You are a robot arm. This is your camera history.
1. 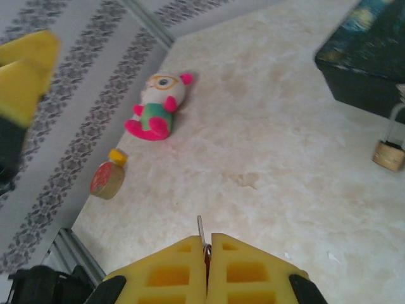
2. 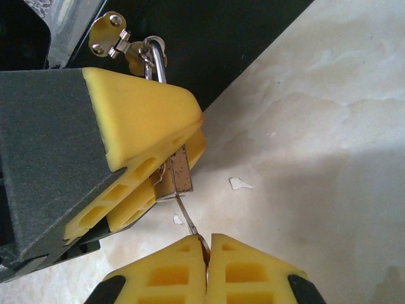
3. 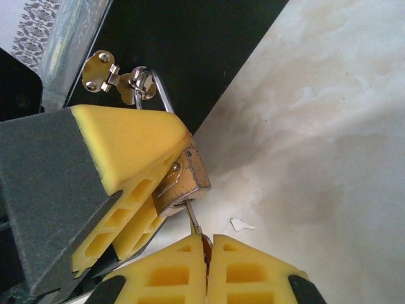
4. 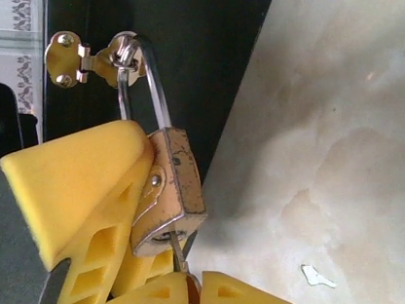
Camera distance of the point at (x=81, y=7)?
The camera is separated from the point at (x=81, y=7) by 125 millimetres.

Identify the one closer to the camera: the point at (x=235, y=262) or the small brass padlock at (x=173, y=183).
Between the point at (x=235, y=262) and the small brass padlock at (x=173, y=183), the one more in the foreground is the small brass padlock at (x=173, y=183).

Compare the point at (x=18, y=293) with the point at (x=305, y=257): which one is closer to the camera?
Between the point at (x=18, y=293) and the point at (x=305, y=257), the one that comes first in depth is the point at (x=18, y=293).

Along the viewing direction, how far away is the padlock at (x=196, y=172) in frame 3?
The padlock at (x=196, y=172) in frame 3 is at a depth of 96 millimetres.

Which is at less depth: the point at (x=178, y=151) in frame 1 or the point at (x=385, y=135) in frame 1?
Of the point at (x=178, y=151) in frame 1 and the point at (x=385, y=135) in frame 1, the camera is closer to the point at (x=385, y=135) in frame 1.

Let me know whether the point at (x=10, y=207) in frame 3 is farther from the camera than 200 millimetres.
Nope.

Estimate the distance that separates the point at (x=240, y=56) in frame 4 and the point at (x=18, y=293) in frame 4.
The segment joining the point at (x=240, y=56) in frame 4 and the point at (x=18, y=293) in frame 4 has a length of 122 millimetres.

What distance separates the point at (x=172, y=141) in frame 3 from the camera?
The distance from the camera to the point at (x=172, y=141) in frame 3 comes out to 91 millimetres.

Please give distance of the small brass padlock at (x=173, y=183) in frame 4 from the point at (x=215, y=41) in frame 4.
The point at (x=215, y=41) in frame 4 lies at a distance from the small brass padlock at (x=173, y=183) in frame 4 of about 80 millimetres.

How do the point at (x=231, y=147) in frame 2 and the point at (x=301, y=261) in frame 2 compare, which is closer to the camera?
Comparing the point at (x=231, y=147) in frame 2 with the point at (x=301, y=261) in frame 2, the nearer to the camera is the point at (x=301, y=261) in frame 2.

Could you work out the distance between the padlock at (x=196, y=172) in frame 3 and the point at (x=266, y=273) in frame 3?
The segment joining the padlock at (x=196, y=172) in frame 3 and the point at (x=266, y=273) in frame 3 has a length of 43 millimetres.

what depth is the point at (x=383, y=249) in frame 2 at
The distance from the camera to the point at (x=383, y=249) in frame 2 comes out to 86 millimetres.

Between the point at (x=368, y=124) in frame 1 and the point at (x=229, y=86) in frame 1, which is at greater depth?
For the point at (x=368, y=124) in frame 1 versus the point at (x=229, y=86) in frame 1, the deeper object is the point at (x=229, y=86) in frame 1.

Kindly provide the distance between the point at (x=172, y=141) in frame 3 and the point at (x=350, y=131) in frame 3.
Measured in 3D, the distance from the point at (x=172, y=141) in frame 3 to the point at (x=350, y=131) in frame 3 is 76 millimetres.

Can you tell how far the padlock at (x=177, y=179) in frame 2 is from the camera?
From where the picture was taken, the padlock at (x=177, y=179) in frame 2 is about 94 millimetres away.

